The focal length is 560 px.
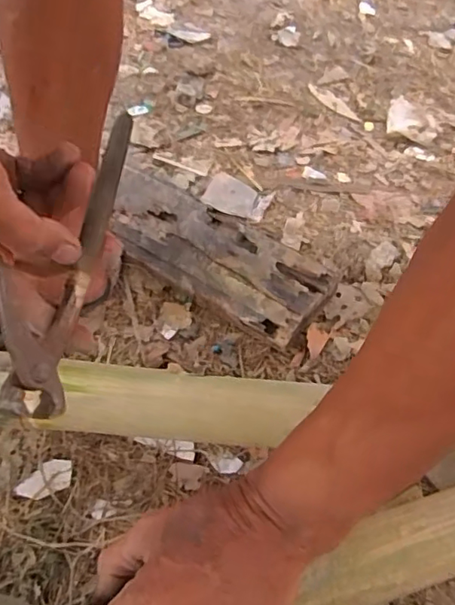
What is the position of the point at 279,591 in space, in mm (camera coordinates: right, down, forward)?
(29, 161, 297)

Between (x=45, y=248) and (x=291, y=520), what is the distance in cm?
20.3

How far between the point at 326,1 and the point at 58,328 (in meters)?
1.196

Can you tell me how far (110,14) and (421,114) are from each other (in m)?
0.636

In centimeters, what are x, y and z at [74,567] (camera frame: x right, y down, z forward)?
(-13.7, 24.2, 50.1)

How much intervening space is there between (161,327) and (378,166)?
48.0 cm

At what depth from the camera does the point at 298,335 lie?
0.670 m

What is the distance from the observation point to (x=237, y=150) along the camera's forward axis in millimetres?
940

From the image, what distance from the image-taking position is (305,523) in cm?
29.9

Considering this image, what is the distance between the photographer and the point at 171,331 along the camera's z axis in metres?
0.694

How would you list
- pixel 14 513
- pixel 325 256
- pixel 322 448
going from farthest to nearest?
pixel 325 256 → pixel 14 513 → pixel 322 448

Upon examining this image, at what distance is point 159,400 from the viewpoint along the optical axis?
0.462 metres

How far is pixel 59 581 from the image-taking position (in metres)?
0.495

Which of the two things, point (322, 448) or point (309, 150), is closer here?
point (322, 448)

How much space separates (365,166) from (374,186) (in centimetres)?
5.6

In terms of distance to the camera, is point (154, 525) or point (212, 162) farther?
point (212, 162)

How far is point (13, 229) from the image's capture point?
30.6cm

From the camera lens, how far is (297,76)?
3.630 ft

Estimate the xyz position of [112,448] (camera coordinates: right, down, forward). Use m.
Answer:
(-0.119, 0.155, 0.586)

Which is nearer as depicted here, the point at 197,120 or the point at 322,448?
the point at 322,448

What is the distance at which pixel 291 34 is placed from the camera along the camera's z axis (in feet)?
3.897

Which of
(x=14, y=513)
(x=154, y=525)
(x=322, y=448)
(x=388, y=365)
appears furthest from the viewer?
(x=14, y=513)

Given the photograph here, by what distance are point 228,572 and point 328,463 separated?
0.268 ft
